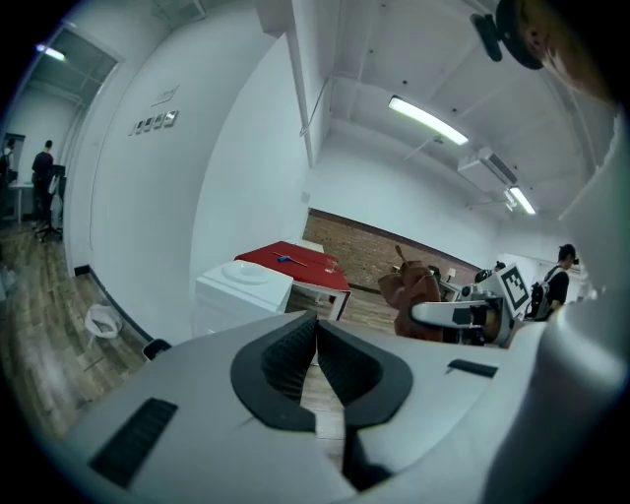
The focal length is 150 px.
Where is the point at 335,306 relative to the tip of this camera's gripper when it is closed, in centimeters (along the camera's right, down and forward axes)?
(12.1, 34.0, 84.7)

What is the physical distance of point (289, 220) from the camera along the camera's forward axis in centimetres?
225.6

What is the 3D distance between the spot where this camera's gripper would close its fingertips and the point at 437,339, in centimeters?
14.6

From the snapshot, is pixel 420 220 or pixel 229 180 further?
pixel 420 220

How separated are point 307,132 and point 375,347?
1928 mm

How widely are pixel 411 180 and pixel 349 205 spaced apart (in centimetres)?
148.4

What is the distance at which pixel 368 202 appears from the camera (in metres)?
2.739

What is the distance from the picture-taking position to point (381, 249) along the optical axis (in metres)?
2.941

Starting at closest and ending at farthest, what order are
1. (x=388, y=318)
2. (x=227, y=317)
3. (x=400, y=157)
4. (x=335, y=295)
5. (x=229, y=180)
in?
(x=227, y=317) < (x=229, y=180) < (x=335, y=295) < (x=388, y=318) < (x=400, y=157)

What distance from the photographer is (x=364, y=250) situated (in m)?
2.968

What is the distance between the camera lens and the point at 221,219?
2.171 feet

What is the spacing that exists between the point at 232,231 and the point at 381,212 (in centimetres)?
271.2

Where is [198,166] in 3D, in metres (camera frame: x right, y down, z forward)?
(-0.466, -0.323, 0.458)

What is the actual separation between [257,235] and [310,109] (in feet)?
4.588

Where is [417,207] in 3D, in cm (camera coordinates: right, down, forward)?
(213.3, -85.7, 271.2)

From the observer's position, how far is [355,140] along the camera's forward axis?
8.480 ft

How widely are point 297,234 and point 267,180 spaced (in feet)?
5.854

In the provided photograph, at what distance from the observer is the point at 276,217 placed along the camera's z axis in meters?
1.532

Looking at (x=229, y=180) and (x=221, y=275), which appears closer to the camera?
(x=221, y=275)

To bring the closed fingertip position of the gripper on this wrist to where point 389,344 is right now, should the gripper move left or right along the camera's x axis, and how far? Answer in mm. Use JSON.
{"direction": "right", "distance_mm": 31}

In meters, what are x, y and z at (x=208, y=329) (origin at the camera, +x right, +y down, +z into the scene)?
(-0.366, 0.277, 0.406)

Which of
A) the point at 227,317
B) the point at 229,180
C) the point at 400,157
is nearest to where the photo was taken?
the point at 227,317

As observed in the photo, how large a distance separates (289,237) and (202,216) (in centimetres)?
199.6

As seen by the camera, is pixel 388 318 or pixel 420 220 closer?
pixel 388 318

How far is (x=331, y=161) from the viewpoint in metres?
2.659

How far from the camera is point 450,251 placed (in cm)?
279.0

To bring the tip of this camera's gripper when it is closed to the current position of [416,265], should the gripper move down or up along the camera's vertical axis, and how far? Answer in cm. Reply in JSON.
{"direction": "up", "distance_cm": 2.9}
